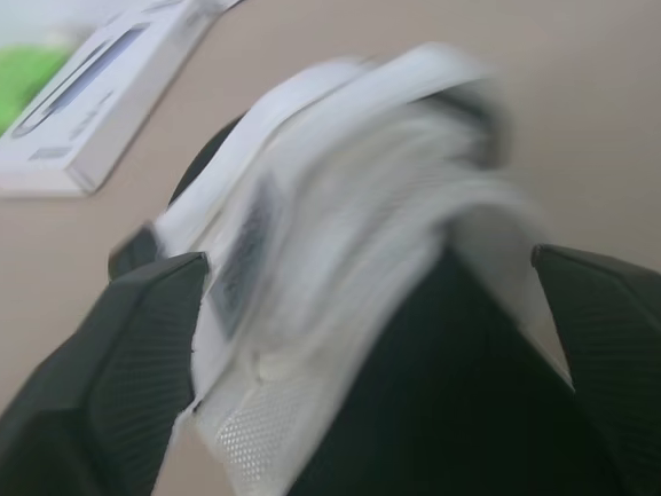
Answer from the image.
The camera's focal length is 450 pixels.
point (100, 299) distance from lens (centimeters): 7.1
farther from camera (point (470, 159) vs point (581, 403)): point (470, 159)
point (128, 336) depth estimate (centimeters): 6.5
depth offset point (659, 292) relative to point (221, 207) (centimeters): -6.5
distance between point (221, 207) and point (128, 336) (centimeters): 7.2
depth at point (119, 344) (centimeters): 6.3
